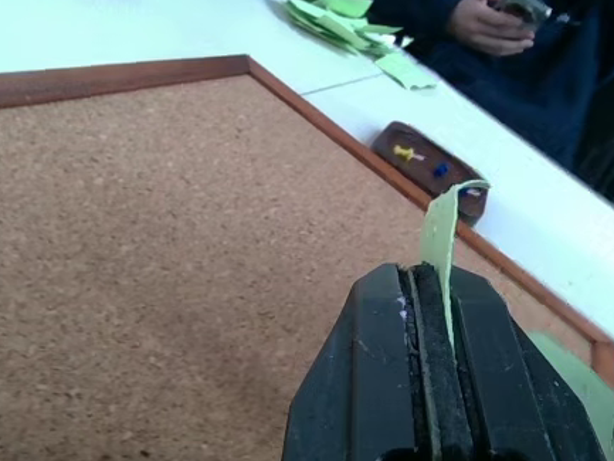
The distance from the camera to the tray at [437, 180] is 371 mm.
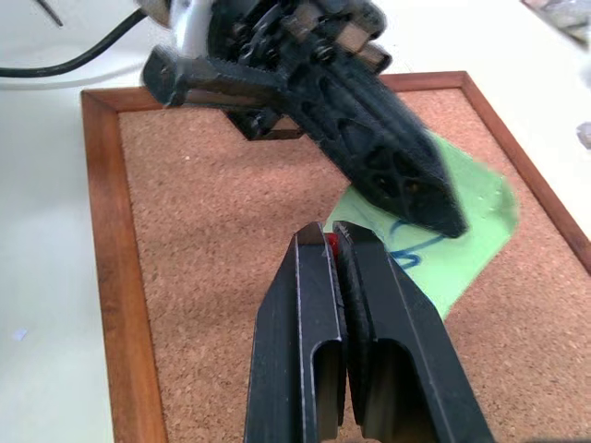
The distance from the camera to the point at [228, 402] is 150 mm.
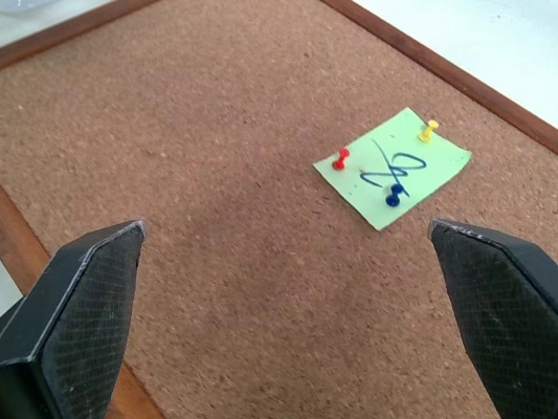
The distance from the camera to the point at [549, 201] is 237 mm.
